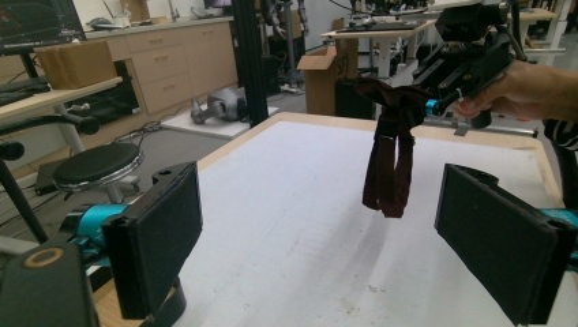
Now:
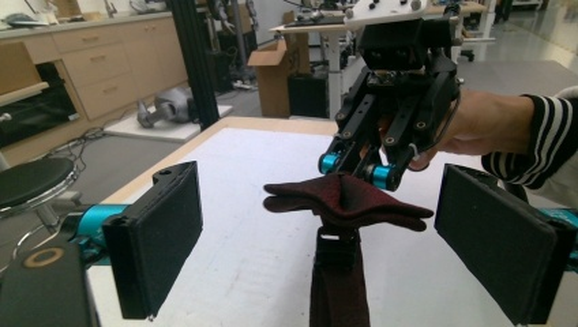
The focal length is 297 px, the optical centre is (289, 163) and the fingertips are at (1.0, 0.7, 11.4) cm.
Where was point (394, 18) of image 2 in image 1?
[463, 3]
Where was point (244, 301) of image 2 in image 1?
[303, 261]
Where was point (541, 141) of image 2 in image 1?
out of view
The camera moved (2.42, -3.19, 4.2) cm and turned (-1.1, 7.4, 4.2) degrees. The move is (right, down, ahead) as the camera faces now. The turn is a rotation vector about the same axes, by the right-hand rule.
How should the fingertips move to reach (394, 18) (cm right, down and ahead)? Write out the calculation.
Match in image 1: (463, 3)
Lens distortion: small, but the point shifts too little to triangulate reliably
Estimated depth ≈ 17.9 cm
Right of the camera = (x - centre x) * depth / focal length = (394 - 289) * 17.9 / 297 = 6.3 cm
Down from the camera = (y - centre y) * depth / focal length = (18 - 163) * 17.9 / 297 = -8.7 cm
From the fingertips = (right, down, depth) - fingertips = (6.3, -8.7, 17.9) - (1.0, 0.7, 11.4) = (5.3, -9.4, 6.5) cm
Between the fingers? no
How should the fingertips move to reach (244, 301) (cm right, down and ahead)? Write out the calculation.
Match in image 1: (303, 261)
Lens distortion: small
Without the rotation = (303, 261) rotated by (1.1, -7.4, -4.2) degrees = (272, 255)
Parallax in y = 255 - 301 = -46 px
Pixels from centre = 255 - 163 = 92 px
Depth = (focal length * move down - pixels from centre * move ahead) / parallax = (297 * (-3.19) - 92 * 4.2) / (-46) = (-947.43 - 386.4) / (-46) = -1333.83 / (-46) = 29.0 cm
Right of the camera ≈ -4.4 cm
Down from the camera ≈ 13.6 cm
From the fingertips = (right, down, depth) - fingertips = (-4.4, 13.6, 29.0) - (1.0, 0.7, 11.4) = (-5.4, 12.9, 17.6) cm
Between the fingers? no
